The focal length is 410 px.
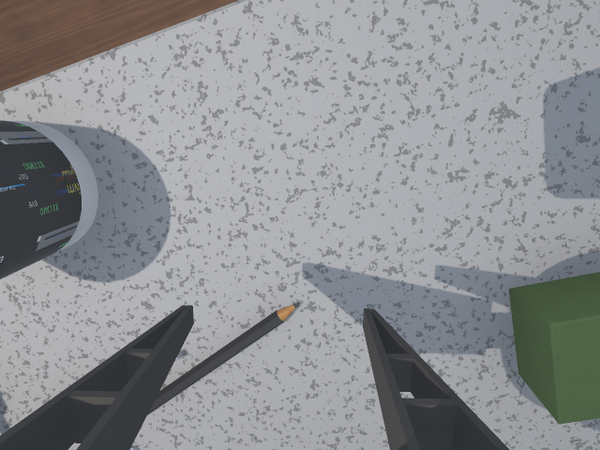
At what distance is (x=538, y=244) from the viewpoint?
0.202 meters

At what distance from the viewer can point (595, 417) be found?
179mm

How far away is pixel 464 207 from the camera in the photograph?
0.200 m

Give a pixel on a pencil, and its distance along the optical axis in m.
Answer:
[222, 355], 0.217 m

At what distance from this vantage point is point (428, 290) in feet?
0.691

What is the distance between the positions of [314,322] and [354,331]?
0.87 inches

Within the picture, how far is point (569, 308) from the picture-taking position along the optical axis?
0.178m

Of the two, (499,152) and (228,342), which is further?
(228,342)

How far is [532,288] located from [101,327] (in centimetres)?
22.8

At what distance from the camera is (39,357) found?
23.1 centimetres

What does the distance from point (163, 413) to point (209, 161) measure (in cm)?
15.0

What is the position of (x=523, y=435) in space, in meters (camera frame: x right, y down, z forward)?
(0.126, 0.118, 0.228)

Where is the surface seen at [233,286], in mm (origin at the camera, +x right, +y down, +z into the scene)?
(-35, 33, 215)

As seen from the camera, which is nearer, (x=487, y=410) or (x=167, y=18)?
(x=487, y=410)

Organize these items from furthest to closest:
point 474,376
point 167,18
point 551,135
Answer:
point 167,18
point 474,376
point 551,135

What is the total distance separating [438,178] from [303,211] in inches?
2.66

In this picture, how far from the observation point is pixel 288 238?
0.208 meters

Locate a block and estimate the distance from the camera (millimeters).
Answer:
[560, 344], 171 millimeters

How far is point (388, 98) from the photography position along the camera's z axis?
18.9 cm
